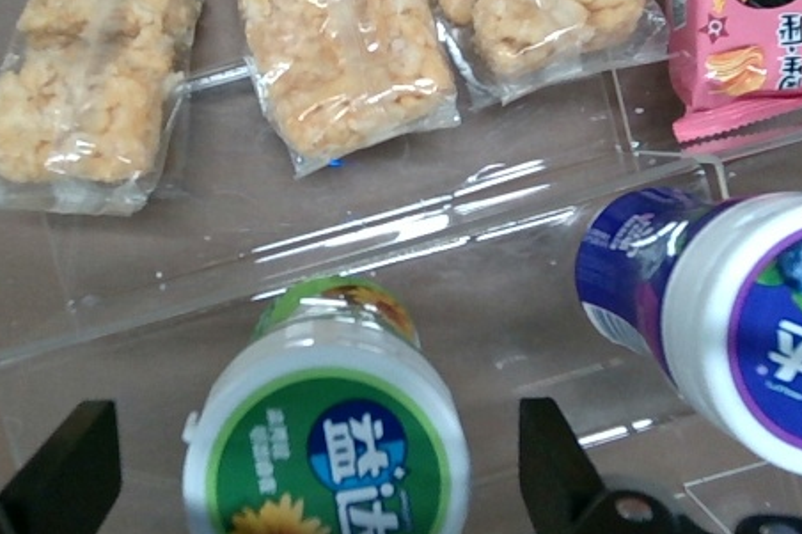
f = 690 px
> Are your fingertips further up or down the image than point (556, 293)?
down
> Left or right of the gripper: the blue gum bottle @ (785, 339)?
right
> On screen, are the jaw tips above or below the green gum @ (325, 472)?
above
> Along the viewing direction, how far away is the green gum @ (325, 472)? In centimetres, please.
roughly 12.4 centimetres
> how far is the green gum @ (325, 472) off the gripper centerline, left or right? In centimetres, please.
right 0.2 centimetres
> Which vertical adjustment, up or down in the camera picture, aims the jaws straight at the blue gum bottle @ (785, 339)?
up
